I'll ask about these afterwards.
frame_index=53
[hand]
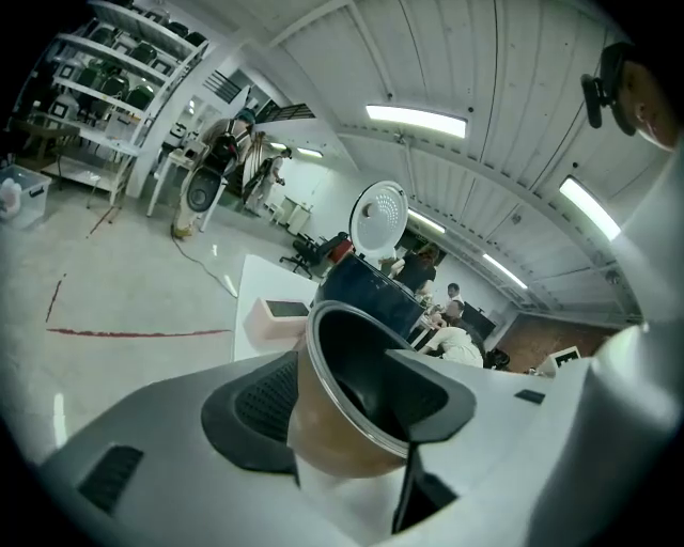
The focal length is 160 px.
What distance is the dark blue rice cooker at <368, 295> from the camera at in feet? 1.1
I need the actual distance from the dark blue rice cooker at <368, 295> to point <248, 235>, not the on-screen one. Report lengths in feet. 10.1
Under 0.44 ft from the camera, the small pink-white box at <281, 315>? no
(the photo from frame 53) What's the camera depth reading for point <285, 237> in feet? 12.4
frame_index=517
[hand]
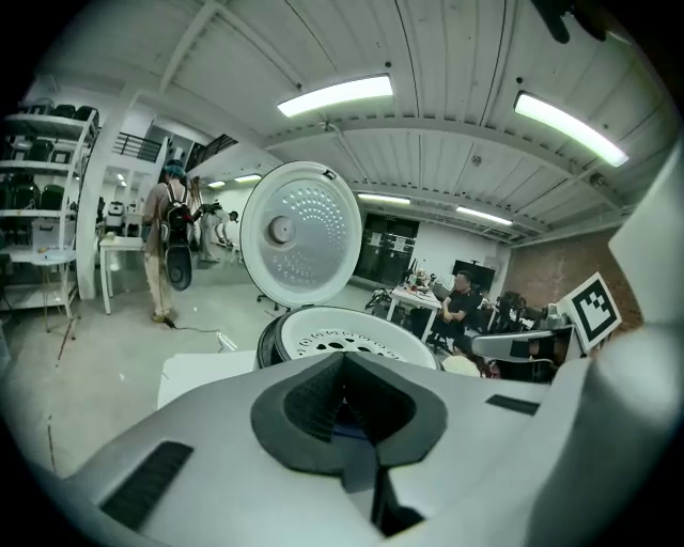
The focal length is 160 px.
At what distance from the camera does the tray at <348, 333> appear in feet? 1.0
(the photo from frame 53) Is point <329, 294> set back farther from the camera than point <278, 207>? no
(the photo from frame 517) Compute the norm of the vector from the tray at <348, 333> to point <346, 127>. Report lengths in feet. 8.3
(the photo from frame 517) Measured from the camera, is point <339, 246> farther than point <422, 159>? no
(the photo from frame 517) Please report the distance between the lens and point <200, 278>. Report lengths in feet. 7.7
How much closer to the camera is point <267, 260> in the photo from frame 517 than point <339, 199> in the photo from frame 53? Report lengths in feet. 11.8
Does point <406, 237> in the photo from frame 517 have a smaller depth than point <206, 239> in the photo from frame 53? no
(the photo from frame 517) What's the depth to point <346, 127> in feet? 5.7
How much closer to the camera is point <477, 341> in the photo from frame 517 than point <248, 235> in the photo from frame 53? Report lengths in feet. 8.3
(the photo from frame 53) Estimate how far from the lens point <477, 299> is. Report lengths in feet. 12.5
